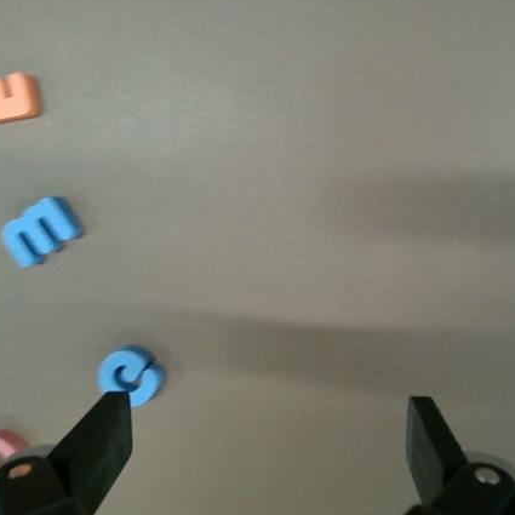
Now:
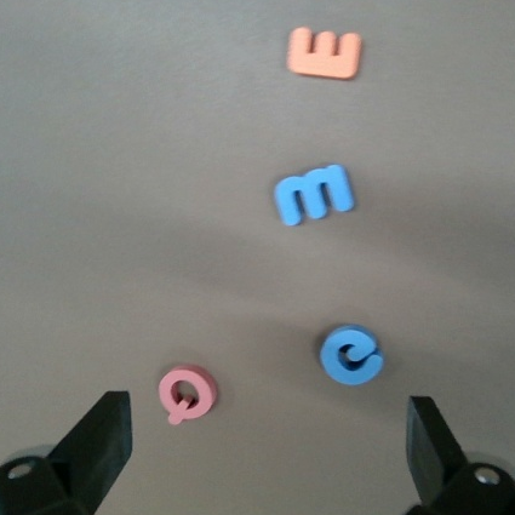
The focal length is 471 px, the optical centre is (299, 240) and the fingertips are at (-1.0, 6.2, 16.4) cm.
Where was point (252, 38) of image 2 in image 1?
out of view
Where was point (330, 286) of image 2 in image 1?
[87, 314]
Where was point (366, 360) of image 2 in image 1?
[141, 377]
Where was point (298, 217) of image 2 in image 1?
[31, 257]
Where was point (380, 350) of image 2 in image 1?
[153, 363]
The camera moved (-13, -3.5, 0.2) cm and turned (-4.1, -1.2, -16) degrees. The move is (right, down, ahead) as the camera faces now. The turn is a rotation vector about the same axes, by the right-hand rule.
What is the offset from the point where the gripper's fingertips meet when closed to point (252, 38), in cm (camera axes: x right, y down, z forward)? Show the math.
In image 1: out of view, so can't triangulate
Depth ≈ 23.3 cm
Right of the camera = (x - centre x) × depth / focal length = (252 - 299) × 23.3 / 471 = -2.3 cm
Down from the camera = (y - centre y) × depth / focal length = (38 - 240) × 23.3 / 471 = -10.0 cm
Offset = (right, down, depth) - fingertips = (-2.3, -10.0, 23.3) - (-1.0, 6.2, 16.4) = (-1.3, -16.2, 6.9) cm
Would closing now pinch that exact spot? no
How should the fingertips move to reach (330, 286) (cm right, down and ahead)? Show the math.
In image 1: (87, 314)
Lens distortion: small
Corrected for the turn = (87, 314) rotated by (4.1, 1.2, 16) degrees = (92, 221)
Disparity in x = 92 - 330 = -238 px
Pixels from centre = 92 - 299 = -207 px
Depth = (focal length × move right - pixels from centre × move ahead) / disparity = (471 × (-13) - (-207) × 0.2) / (-238) = (-6123 - (-41.4)) / (-238) = -6081.6 / (-238) = 25.6 cm
Right of the camera = (x - centre x) × depth / focal length = (330 - 299) × 25.6 / 471 = 1.7 cm
Down from the camera = (y - centre y) × depth / focal length = (286 - 240) × 25.6 / 471 = 2.5 cm
Offset = (right, down, depth) - fingertips = (1.7, 2.5, 25.6) - (-1.0, 6.2, 16.4) = (2.7, -3.7, 9.2) cm
Would closing now pinch that exact spot? no
